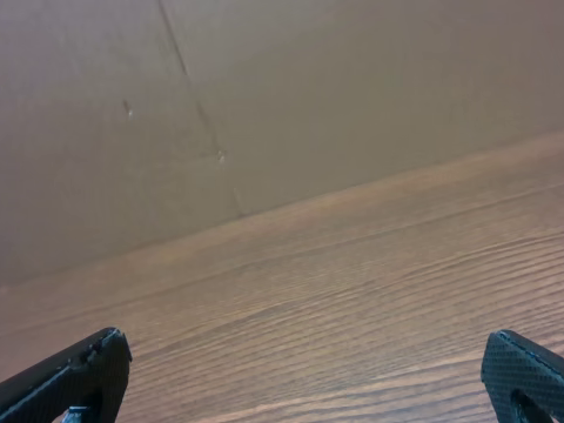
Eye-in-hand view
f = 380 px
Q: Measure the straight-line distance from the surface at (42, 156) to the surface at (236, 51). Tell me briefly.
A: approx 339 millimetres
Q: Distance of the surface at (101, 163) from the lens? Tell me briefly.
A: Close to 608 millimetres.
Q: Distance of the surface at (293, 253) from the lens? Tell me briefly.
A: About 499 millimetres.
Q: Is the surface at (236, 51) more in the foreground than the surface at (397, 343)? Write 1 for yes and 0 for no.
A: 0
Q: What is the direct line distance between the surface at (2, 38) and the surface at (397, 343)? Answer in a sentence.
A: I'd say 619 millimetres.
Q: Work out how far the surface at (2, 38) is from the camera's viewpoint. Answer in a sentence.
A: I'd estimate 529 millimetres.
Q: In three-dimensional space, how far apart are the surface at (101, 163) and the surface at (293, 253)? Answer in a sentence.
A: They're about 339 millimetres apart.
